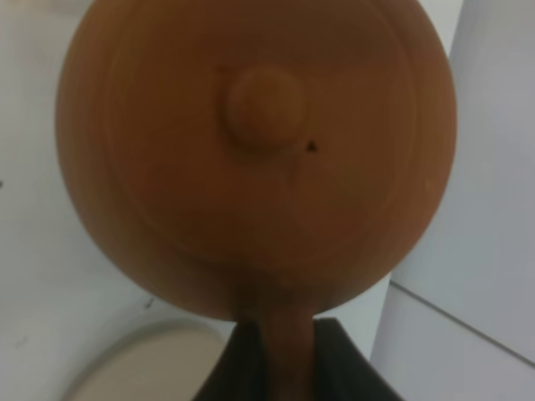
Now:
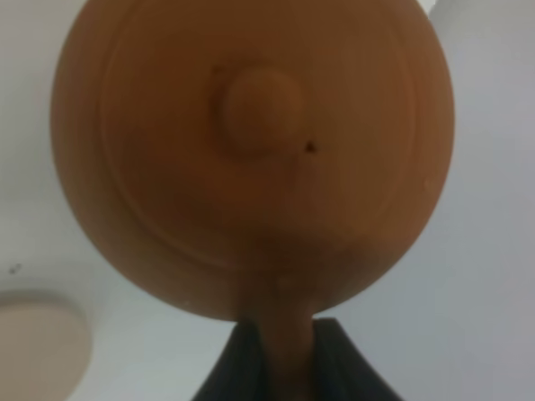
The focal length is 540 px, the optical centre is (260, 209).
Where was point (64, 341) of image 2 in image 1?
[208, 361]
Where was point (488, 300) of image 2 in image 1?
out of view
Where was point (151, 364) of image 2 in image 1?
hidden
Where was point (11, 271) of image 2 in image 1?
[145, 305]
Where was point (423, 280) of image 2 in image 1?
out of view
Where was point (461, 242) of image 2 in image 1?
out of view
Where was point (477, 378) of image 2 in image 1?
out of view
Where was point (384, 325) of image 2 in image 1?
[526, 289]
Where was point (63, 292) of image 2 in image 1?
[195, 316]
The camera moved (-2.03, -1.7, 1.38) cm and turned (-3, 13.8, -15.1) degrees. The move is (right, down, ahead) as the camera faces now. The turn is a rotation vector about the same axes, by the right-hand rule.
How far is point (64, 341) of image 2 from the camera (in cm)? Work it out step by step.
Match in image 1: (208, 361)
Lens distortion: small
Corrected for the turn = (208, 361) rotated by (3, -13.8, 15.1) degrees = (37, 302)
Disparity in y = 302 - 341 = -39 px
Pixels from centre = 302 - 209 = 93 px
Depth = (focal length * move down - pixels from centre * move ahead) / disparity = (540 * (-1.7) - 93 * 1.38) / (-39) = (-918 - 128.34) / (-39) = -1046.34 / (-39) = 26.8 cm
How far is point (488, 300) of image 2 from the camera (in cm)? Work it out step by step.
Match in image 1: out of view, so can't triangulate
Depth: about 38.2 cm
